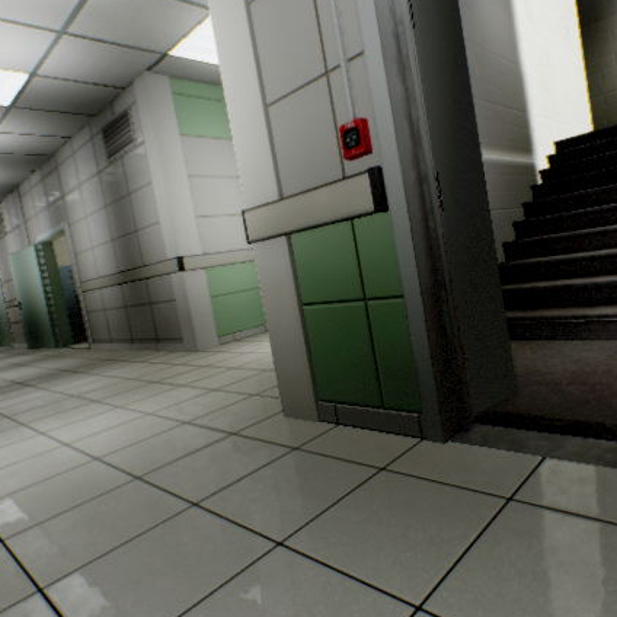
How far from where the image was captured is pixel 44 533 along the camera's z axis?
1.85 metres

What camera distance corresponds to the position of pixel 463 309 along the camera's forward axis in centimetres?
204

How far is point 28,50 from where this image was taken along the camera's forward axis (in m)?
4.64

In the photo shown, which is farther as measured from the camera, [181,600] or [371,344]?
[371,344]

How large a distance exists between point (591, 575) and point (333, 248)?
1515 mm

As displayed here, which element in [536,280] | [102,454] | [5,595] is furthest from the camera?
[536,280]

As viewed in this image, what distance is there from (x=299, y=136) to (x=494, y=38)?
3.35 metres

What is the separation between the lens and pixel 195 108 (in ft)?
19.2

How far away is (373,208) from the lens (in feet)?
6.13

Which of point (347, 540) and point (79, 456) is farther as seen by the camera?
point (79, 456)

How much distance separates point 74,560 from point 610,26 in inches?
320

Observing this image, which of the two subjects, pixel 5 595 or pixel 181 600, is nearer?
pixel 181 600

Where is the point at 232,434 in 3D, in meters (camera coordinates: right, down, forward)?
(-0.38, 0.65, 2.52)

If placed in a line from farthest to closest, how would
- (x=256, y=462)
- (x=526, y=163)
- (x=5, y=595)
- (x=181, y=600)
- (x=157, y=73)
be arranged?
(x=157, y=73) → (x=526, y=163) → (x=256, y=462) → (x=5, y=595) → (x=181, y=600)

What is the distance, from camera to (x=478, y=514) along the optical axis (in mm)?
1361

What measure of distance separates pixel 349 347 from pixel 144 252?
4.79 metres

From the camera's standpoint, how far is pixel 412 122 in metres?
1.83

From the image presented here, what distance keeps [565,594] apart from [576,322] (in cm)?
239

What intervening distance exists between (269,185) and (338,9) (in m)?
0.84

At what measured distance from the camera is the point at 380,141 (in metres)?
1.81

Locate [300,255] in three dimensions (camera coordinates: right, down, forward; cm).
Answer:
(-3, -27, 232)

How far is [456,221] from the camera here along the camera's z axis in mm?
2019

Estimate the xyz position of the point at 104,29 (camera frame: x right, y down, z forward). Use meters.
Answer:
(-1.89, -2.63, 4.43)
